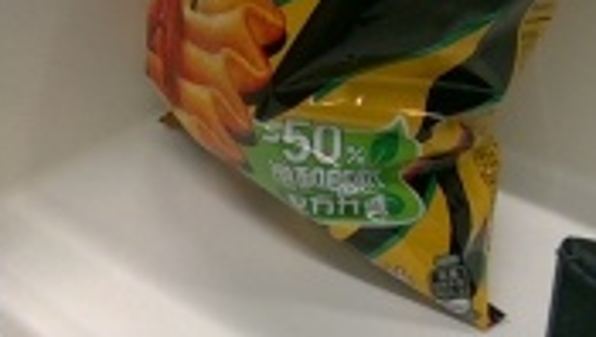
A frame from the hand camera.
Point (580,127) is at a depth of 27.6 centimeters.
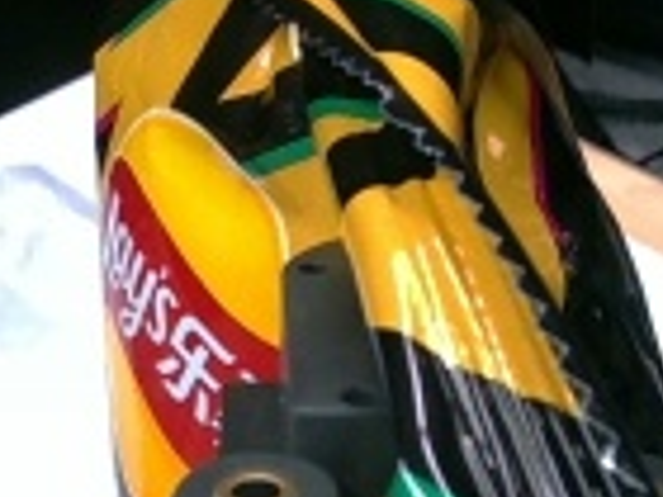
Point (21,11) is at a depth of 135.5 centimeters.
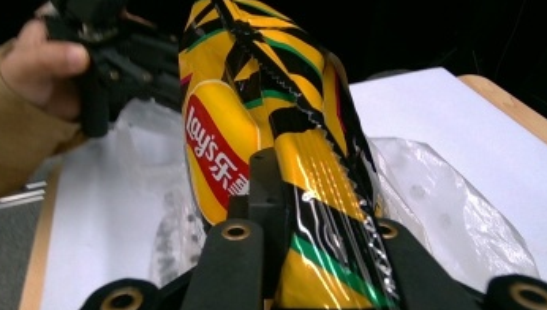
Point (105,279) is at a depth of 26.9 centimeters.
